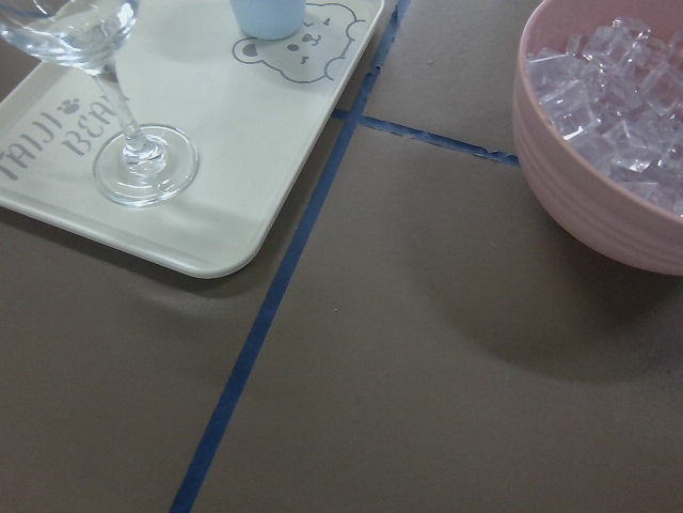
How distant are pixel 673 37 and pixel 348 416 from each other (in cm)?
32.2

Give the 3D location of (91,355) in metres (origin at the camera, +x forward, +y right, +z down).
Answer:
(0.279, -0.141, 0.054)

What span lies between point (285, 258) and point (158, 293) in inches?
3.10

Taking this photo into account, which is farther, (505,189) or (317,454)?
(505,189)

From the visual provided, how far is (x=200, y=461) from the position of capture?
254mm

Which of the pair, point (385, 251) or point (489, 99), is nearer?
point (385, 251)

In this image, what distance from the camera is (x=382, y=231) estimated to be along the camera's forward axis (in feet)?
1.060

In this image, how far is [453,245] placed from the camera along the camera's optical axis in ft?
1.047

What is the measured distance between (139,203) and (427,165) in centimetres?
19.7

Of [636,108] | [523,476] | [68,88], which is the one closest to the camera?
[523,476]

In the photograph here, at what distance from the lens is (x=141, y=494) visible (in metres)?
0.246

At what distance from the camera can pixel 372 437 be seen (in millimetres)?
261

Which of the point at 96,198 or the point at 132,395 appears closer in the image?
the point at 132,395

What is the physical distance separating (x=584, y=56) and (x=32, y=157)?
0.375m

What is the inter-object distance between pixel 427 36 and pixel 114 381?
13.82 inches

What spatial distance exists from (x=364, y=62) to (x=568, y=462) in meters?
0.317

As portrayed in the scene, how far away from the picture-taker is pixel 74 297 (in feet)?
0.968

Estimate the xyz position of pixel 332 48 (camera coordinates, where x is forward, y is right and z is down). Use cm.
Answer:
(40.6, -0.8, -17.2)

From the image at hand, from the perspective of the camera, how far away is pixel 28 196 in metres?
0.328

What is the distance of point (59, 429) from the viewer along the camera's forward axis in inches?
10.22

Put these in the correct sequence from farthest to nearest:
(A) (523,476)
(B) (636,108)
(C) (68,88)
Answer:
(C) (68,88) > (B) (636,108) > (A) (523,476)

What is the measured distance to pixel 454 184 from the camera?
1.124ft

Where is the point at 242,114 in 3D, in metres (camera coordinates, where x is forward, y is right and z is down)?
(0.368, -0.073, -0.107)
